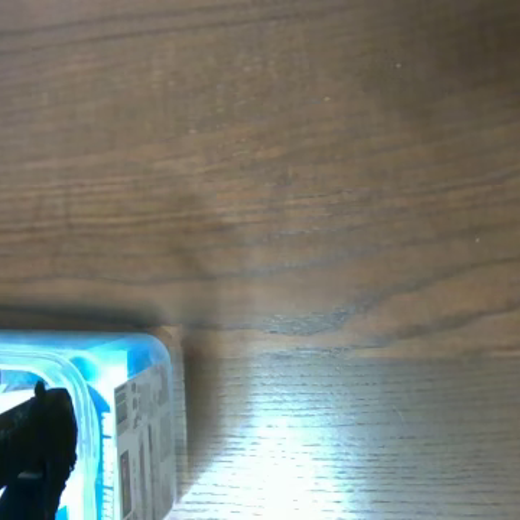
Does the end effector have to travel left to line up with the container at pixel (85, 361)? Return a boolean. true
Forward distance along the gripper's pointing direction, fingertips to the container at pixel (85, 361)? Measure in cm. 10.8 centimetres from the fingertips.
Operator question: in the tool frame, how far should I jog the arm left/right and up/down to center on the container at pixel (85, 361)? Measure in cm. Move 10.4 centimetres left and 6.5 centimetres down.
